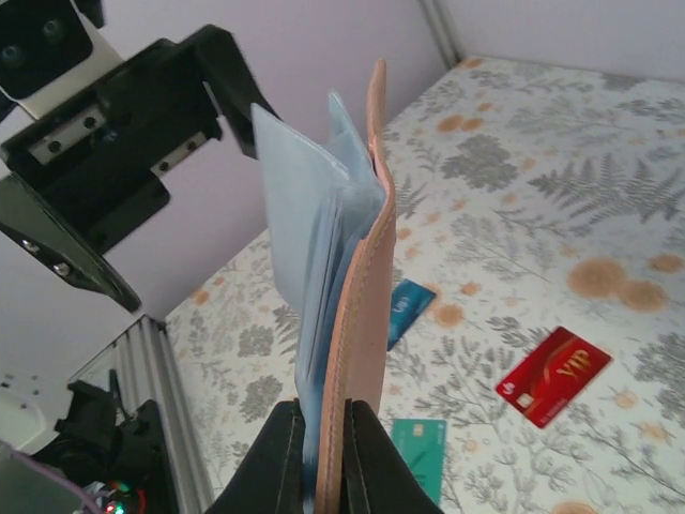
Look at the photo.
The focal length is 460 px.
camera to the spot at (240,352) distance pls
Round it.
0.62 m
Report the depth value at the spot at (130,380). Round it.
0.70 m
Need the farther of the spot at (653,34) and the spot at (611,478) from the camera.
the spot at (653,34)
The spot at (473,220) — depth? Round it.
0.57 m
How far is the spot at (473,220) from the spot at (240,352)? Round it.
0.35 m
